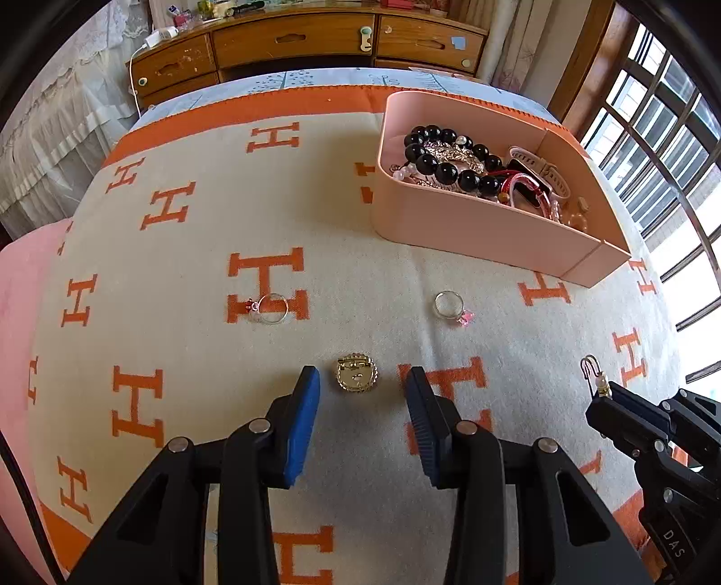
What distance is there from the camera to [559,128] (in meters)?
0.268

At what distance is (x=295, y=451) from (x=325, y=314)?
0.079 meters

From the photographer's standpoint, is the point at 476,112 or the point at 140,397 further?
the point at 476,112

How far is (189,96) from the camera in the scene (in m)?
0.261

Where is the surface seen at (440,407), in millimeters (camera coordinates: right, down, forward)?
(28, 35, 87)

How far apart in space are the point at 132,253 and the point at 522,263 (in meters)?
0.271

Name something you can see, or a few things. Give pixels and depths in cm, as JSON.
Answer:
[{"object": "gold brooch", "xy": [357, 374], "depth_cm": 12.6}, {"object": "pink tray", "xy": [487, 230], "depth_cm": 13.4}]

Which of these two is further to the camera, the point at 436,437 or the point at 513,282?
the point at 513,282

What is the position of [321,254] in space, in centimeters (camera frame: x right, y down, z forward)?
(-2.1, -2.9, 15.5)

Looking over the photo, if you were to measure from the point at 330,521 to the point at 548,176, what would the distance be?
12.00 inches

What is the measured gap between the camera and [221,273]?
0.147 meters

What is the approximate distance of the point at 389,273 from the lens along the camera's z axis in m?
0.152

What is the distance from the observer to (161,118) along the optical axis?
235mm

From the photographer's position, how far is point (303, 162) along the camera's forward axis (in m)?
0.187

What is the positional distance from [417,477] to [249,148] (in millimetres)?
259

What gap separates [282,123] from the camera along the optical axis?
211mm

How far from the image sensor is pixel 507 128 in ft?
0.579

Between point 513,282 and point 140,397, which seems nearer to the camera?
point 140,397
